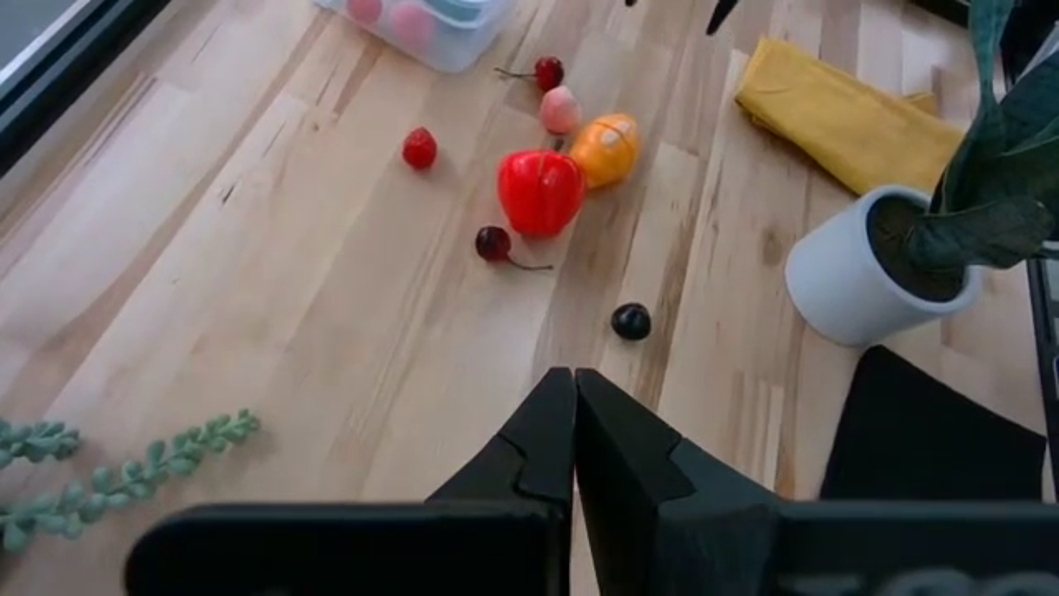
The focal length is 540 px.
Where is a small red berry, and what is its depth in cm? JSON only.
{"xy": [421, 146], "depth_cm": 35.1}
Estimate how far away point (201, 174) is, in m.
0.33
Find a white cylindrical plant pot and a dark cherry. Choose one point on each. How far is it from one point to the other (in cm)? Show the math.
White cylindrical plant pot: pixel (854, 305), depth ≈ 36.0 cm
Dark cherry: pixel (631, 320), depth ≈ 34.2 cm
Gap in the image plane ≈ 15.6 cm
Depth gap = 36.0 − 34.2 = 1.8 cm
Total distance = √(gap in the image plane² + depth gap²) = √(15.6² + 1.8²) = 15.7 cm
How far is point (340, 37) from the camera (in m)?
0.39
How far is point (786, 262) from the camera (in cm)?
41.4
